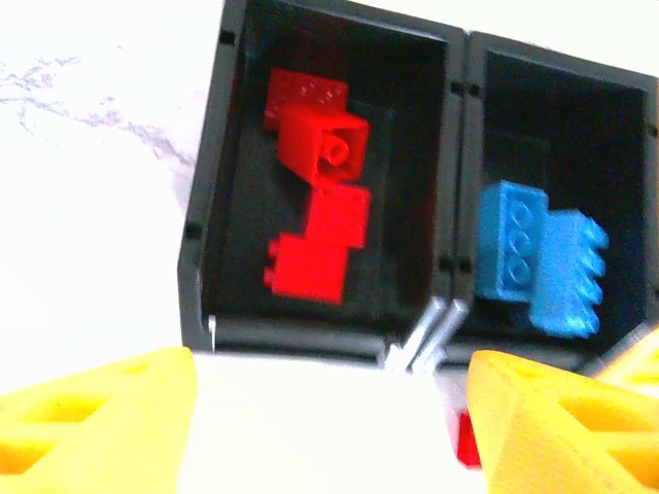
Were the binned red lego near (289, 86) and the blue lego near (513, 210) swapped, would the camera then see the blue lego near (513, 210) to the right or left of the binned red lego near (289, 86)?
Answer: left
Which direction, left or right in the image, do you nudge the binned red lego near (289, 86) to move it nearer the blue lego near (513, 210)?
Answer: right
